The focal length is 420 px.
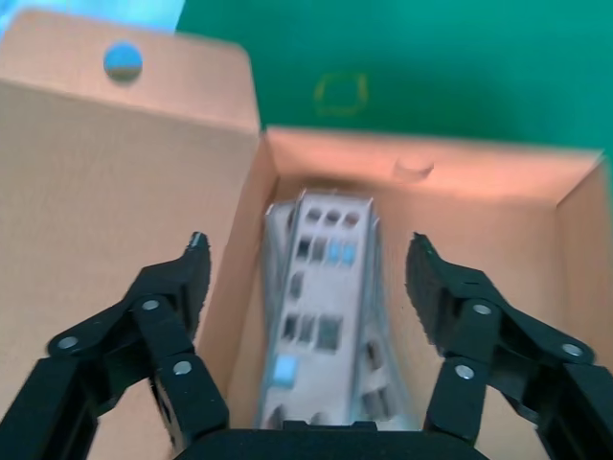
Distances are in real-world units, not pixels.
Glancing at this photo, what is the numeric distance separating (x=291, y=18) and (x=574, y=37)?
0.684ft

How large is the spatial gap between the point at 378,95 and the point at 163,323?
0.793 ft

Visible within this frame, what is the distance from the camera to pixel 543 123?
0.28 metres

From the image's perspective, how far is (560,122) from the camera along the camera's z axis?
0.28 meters

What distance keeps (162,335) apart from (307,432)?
0.04m

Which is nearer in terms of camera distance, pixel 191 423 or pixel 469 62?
pixel 191 423

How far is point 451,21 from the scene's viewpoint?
321 mm

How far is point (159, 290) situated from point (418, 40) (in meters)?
0.28

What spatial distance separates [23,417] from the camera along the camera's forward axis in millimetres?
77

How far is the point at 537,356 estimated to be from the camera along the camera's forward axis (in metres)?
0.11

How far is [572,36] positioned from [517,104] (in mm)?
77

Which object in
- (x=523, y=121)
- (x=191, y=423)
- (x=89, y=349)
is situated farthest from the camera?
(x=523, y=121)

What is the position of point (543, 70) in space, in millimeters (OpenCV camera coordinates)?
(165, -111, 297)

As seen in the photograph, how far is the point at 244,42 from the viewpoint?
32.6cm

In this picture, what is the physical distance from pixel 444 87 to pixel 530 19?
0.09 m

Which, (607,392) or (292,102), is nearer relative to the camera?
(607,392)

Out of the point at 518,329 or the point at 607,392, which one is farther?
the point at 518,329

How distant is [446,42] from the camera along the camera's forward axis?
31.2 centimetres

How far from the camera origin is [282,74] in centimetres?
31.0

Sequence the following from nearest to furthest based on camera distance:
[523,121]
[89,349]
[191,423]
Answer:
[191,423] < [89,349] < [523,121]

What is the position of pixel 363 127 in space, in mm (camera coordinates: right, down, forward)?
(39, -70, 289)

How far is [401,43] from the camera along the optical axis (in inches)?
12.37

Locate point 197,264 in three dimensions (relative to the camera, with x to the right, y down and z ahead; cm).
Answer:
(-3.7, 1.2, 13.9)
